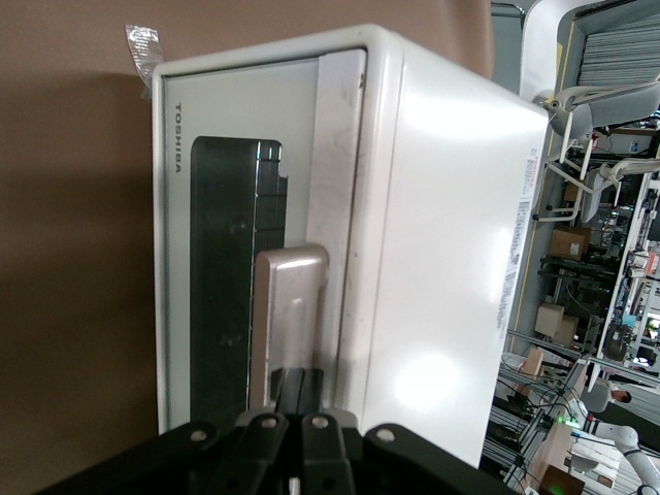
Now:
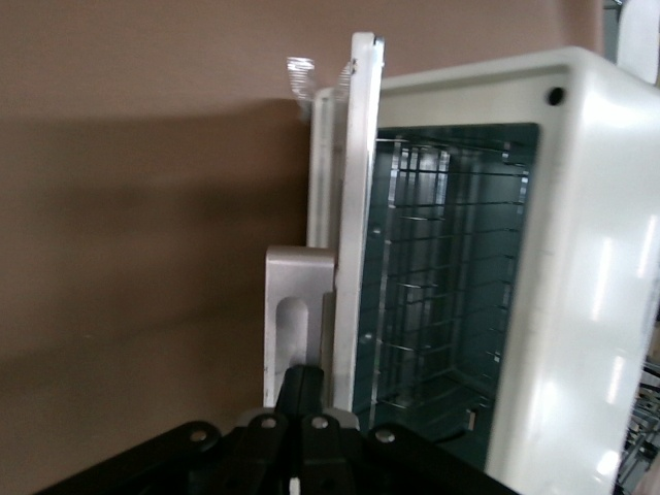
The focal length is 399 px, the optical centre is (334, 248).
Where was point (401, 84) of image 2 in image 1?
[227, 61]
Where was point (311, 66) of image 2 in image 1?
[154, 37]
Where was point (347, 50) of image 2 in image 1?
[205, 24]
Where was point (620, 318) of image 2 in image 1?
[466, 315]
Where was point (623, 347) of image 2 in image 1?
[474, 343]
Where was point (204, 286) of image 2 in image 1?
[21, 289]
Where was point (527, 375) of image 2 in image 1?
[340, 387]
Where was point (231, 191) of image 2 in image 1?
[54, 179]
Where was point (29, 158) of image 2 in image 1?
out of view
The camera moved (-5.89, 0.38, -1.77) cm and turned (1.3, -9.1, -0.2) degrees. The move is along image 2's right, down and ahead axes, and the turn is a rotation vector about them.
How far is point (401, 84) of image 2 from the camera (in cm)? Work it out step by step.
Match in image 1: (227, 61)
Lens distortion: small
With the camera's turn undone = (227, 61) rotated by (-1.3, 9.1, 0.2) degrees = (294, 77)
Shift in x = 294 - 401 = -107 px
Pixels from centre = 294 - 334 = -40 px
Depth = (focal length · move right - pixels from centre · move ahead) / shift = (399 · (-5.89) - (-40) · (-1.77)) / (-107) = (-2350.11 - 70.8) / (-107) = -2420.91 / (-107) = 22.6 cm
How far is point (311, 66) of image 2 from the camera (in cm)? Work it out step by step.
Match in image 1: (154, 37)
Lens distortion: small
With the camera's turn undone = (154, 37) rotated by (-1.3, 9.1, 0.2) degrees = (228, 59)
Shift in x = 228 - 311 = -83 px
Pixels from centre = 228 - 334 = -106 px
Depth = (focal length · move right - pixels from centre · move ahead) / shift = (399 · (-5.89) - (-106) · (-1.77)) / (-83) = (-2350.11 - 187.62) / (-83) = -2537.73 / (-83) = 30.6 cm
